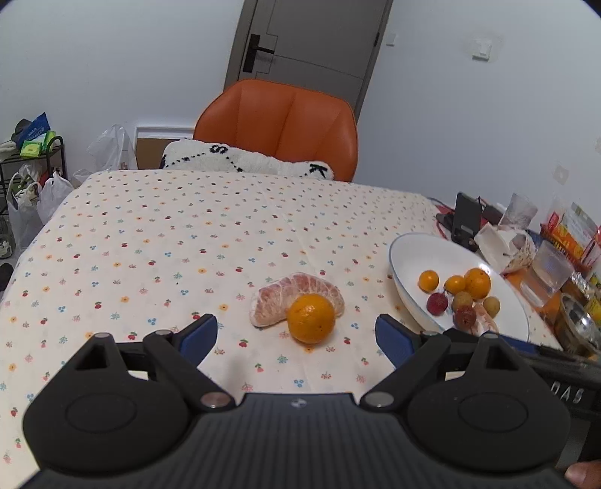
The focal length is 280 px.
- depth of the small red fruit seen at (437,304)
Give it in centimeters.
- 26.5 cm
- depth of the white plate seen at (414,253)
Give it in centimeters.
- 33.1 cm
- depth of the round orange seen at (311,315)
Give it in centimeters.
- 20.1 cm
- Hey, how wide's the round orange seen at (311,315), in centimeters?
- 3.6 cm
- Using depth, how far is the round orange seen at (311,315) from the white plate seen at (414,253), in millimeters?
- 193 mm
